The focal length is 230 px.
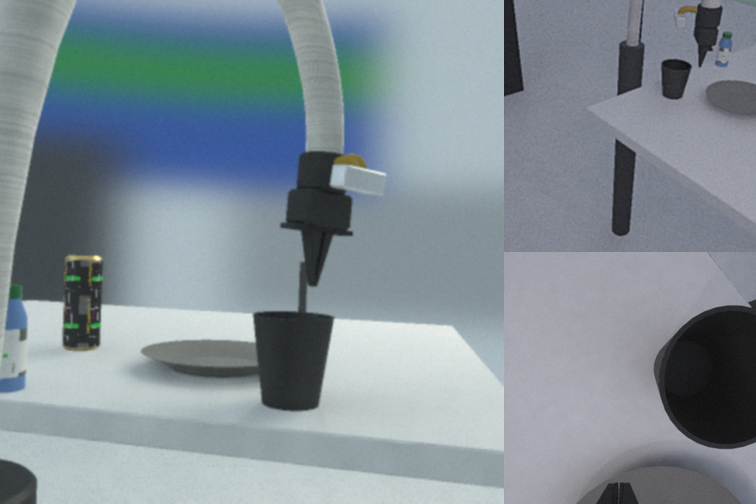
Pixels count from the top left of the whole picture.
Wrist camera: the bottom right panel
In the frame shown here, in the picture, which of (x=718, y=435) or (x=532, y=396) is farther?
(x=532, y=396)

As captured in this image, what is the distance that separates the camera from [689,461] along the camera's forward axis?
0.23m

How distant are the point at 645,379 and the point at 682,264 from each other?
109 mm

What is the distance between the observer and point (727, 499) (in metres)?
0.22

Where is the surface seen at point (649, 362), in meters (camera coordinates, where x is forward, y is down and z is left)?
(0.216, -0.015, -0.018)

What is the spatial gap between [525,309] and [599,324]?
0.214ft

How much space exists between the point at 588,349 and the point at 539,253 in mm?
91

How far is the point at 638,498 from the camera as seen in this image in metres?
0.22

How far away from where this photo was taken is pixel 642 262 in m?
0.20

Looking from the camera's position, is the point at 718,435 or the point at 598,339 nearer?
the point at 718,435

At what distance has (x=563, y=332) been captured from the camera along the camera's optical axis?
20.7 cm

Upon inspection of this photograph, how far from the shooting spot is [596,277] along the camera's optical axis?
0.20 meters

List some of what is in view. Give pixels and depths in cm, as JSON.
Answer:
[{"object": "cup", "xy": [727, 377], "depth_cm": 19.3}]

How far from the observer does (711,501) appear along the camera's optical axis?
0.22 m

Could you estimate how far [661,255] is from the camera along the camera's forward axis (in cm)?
20.6

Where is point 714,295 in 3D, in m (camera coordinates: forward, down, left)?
(0.213, -0.075, -0.077)

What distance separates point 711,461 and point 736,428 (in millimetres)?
96
